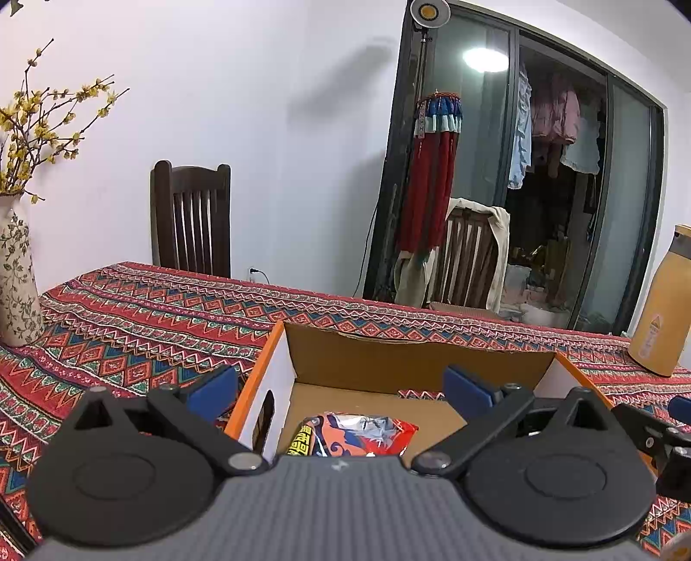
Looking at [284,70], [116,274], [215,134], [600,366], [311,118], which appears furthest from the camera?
[311,118]

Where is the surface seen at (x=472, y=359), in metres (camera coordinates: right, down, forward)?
(0.140, 0.077, 0.321)

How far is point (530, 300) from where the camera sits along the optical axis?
3.186 m

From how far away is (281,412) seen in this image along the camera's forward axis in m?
0.267

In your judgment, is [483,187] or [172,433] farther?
[483,187]

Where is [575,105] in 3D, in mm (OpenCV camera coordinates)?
(1968, -1536, 1846)

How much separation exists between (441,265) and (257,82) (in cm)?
118.6

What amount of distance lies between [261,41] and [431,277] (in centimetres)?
132.5

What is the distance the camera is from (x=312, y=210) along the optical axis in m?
1.778

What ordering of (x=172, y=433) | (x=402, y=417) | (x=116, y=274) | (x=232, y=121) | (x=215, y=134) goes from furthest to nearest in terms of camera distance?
(x=232, y=121)
(x=215, y=134)
(x=116, y=274)
(x=402, y=417)
(x=172, y=433)

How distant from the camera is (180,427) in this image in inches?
2.72

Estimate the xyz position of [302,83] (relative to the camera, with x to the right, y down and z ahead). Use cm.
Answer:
(-21.6, -115.8, 155.2)

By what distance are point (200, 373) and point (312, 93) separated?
5.664 feet

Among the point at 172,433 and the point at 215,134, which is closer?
the point at 172,433

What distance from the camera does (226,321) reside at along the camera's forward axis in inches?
17.30

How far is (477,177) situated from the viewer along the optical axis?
5.922 ft

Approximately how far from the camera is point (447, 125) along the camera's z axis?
1244mm

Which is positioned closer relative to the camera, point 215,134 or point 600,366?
point 600,366

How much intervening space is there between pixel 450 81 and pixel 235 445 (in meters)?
2.185

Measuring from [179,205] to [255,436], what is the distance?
753 millimetres

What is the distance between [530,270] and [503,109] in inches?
89.45

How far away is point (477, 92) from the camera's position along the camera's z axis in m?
1.649

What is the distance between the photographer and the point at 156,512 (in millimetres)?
38
